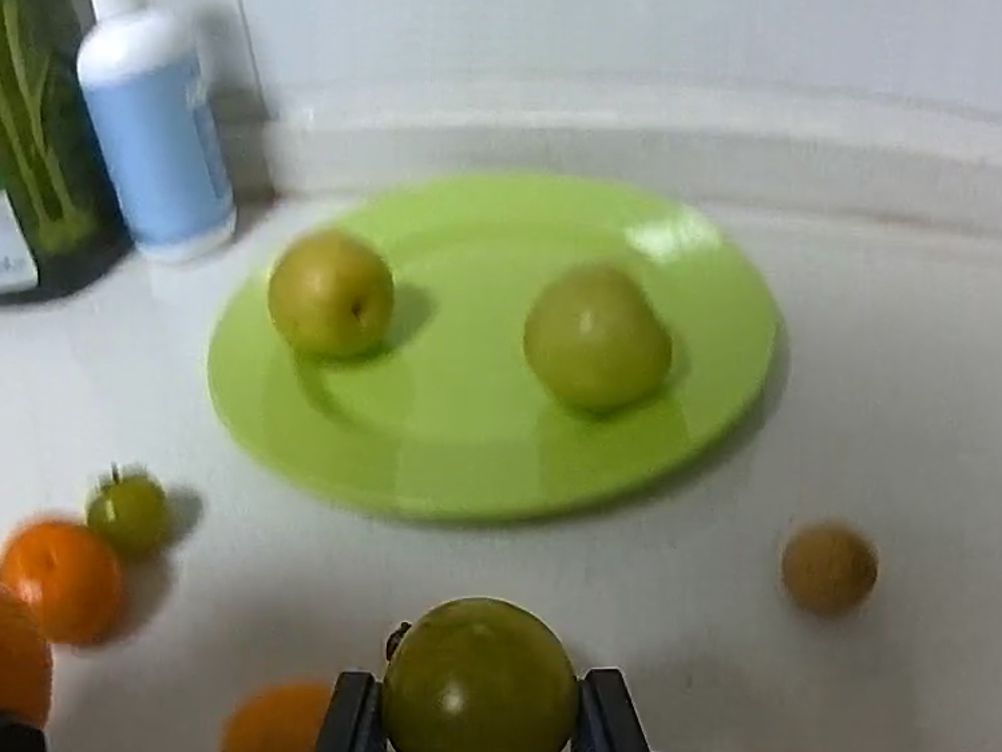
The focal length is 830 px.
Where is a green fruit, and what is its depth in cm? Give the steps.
Pixel: (480, 693)
Endpoints: (380, 695), (578, 695)
Size in the image = 578 - 380 = 198 px
Physical size ≈ 2.8 cm
Depth = focal length * physical size / size in the image = 830 * 2.8 / 198 = 11.7 cm
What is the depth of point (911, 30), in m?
0.320
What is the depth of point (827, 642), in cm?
21.9
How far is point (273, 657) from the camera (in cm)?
23.4
